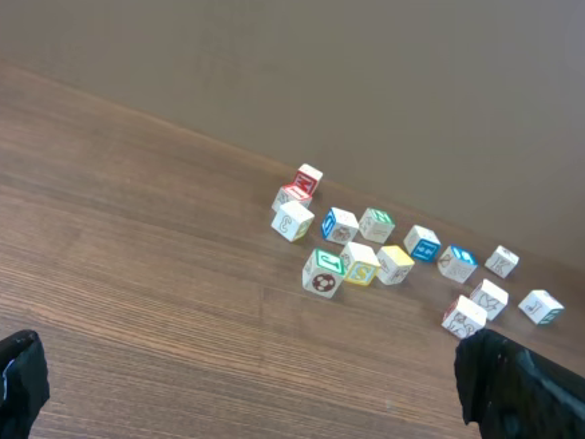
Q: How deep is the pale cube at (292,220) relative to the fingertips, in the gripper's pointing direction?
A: 33.7 cm
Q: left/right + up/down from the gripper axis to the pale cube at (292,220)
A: right by 3.6 cm, down by 15.2 cm
